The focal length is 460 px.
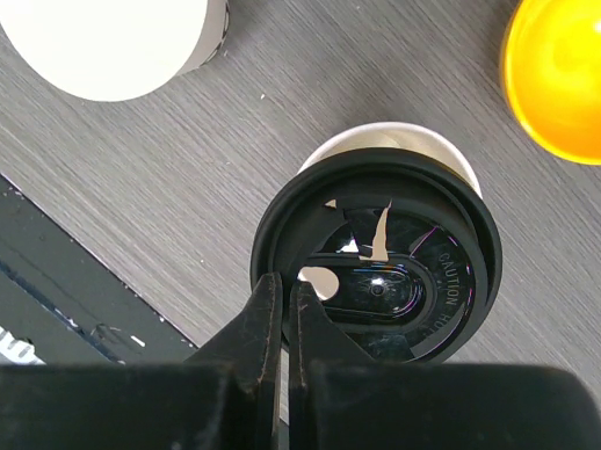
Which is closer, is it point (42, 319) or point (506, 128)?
point (506, 128)

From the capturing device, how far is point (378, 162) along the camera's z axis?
143 millimetres

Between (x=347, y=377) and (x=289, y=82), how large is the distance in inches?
10.88

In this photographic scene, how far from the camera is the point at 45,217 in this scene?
32.9 cm

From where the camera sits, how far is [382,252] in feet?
0.466

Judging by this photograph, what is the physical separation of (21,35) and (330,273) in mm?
160

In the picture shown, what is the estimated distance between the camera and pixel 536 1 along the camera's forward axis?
0.753 feet

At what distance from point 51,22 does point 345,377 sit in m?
0.204

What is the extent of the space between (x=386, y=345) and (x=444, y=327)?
2.0 centimetres

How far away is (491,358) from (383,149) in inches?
10.47

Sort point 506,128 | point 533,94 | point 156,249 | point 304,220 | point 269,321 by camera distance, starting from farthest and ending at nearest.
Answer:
point 156,249 → point 506,128 → point 533,94 → point 304,220 → point 269,321

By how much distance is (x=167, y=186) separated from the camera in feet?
1.039

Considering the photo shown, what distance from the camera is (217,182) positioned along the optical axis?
31.4cm

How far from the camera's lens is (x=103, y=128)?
30.7 centimetres

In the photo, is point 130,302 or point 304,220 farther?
point 130,302

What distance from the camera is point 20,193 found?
32.5cm

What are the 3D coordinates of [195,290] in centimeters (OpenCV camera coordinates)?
(-7.9, 5.0, 34.1)

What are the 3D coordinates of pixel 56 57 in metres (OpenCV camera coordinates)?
(-0.101, -0.069, 0.187)

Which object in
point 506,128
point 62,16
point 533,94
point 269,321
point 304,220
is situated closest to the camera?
point 269,321

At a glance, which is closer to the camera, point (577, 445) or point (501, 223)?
point (577, 445)

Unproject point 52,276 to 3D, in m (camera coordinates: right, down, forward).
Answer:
(-0.190, 0.040, 0.344)

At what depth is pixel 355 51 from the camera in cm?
28.3
